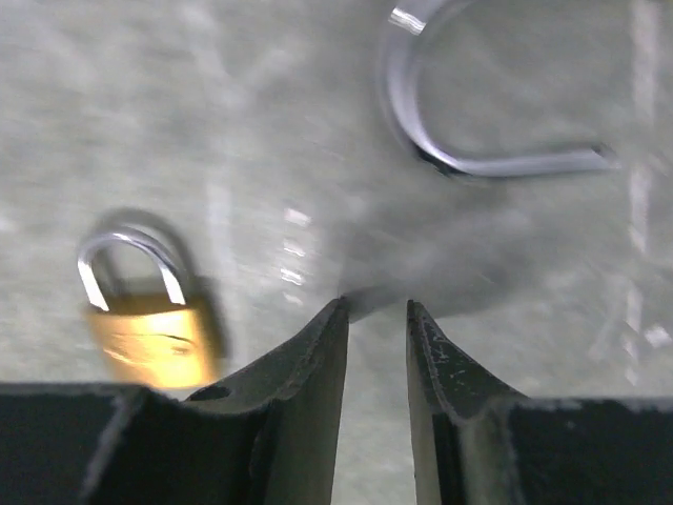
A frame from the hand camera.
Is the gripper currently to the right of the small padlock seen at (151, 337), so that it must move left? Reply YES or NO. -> YES
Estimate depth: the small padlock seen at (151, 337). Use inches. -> 5.6in
